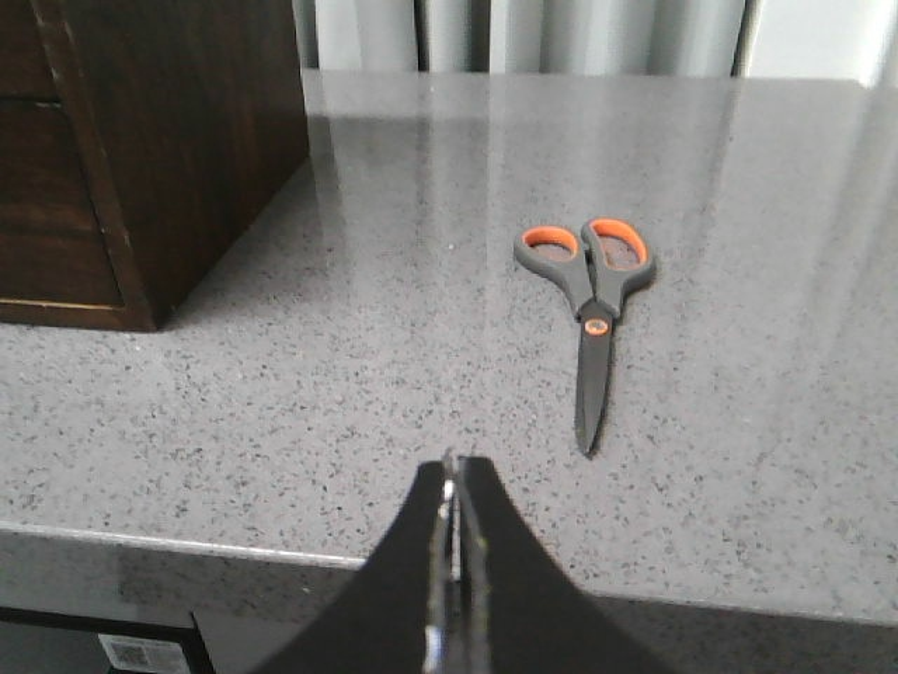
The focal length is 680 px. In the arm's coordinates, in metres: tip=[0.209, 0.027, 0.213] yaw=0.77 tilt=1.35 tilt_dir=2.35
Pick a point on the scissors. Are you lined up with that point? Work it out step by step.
Scissors: at (591, 298)
Spot straight below the gripper: below the image
Error right in the image ≈ 0.071 m
Error up in the image ≈ 0.224 m
Image right, in the arm's axes = (cos(yaw), sin(yaw)) = (cos(0.77), sin(0.77)) = (0.718, 0.696)
Image up, in the arm's axes = (-sin(yaw), cos(yaw)) = (-0.696, 0.718)
Move = error right * image right + error up * image up = 0.071 * (0.718, 0.696) + 0.224 * (-0.696, 0.718) = (-0.105, 0.210) m
New position = tip + move = (0.209, 0.027) + (-0.105, 0.210) = (0.104, 0.237) m
Distance to move = sqrt((-0.105)^2 + 0.210^2) = 0.235 m
Lined up (within 0.02 m)? 0.235 >= 0.02, so no
